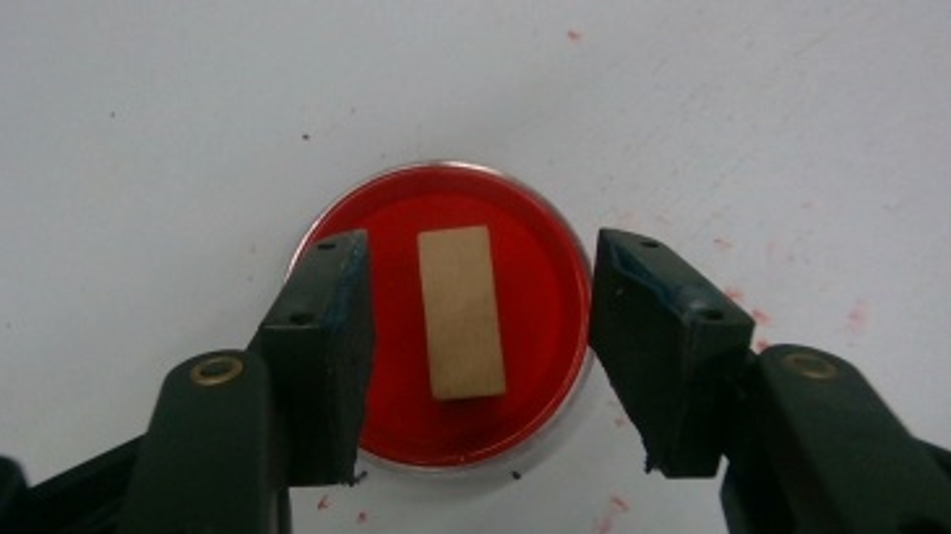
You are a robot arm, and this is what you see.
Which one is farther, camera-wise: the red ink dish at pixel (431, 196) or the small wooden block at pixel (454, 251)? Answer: the red ink dish
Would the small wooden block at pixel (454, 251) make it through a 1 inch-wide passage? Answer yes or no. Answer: yes
